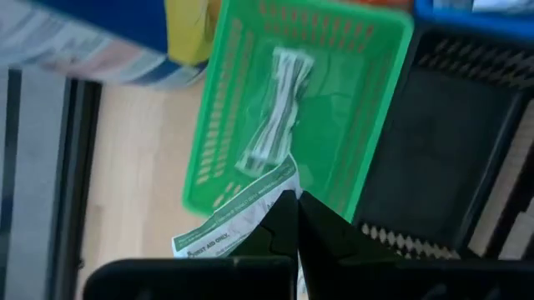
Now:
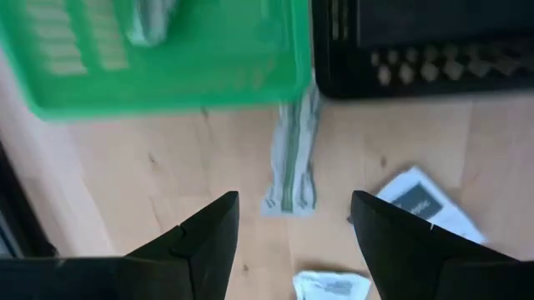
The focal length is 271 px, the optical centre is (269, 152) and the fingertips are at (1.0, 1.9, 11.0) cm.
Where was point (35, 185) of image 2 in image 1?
[99, 212]
